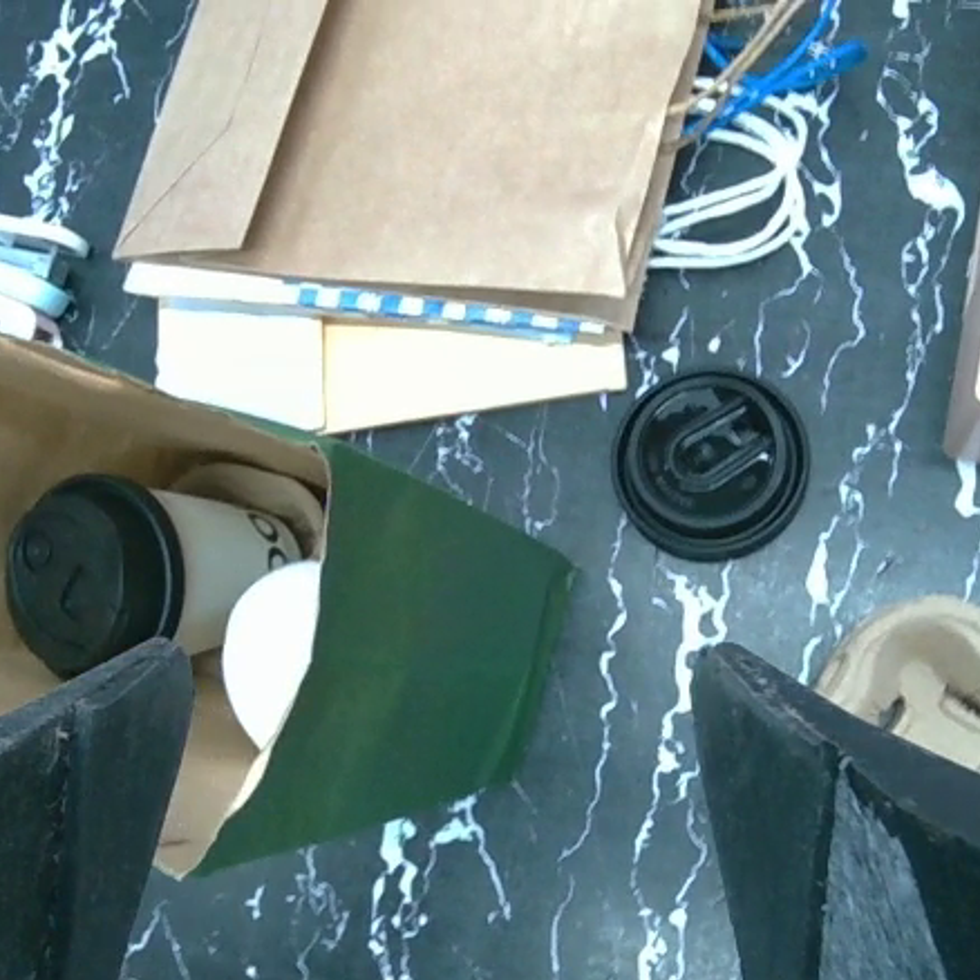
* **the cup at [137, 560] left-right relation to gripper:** left
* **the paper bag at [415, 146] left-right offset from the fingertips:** left 2.3 centimeters
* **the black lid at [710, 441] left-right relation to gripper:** right
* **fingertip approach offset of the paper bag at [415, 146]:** 39.0 centimeters
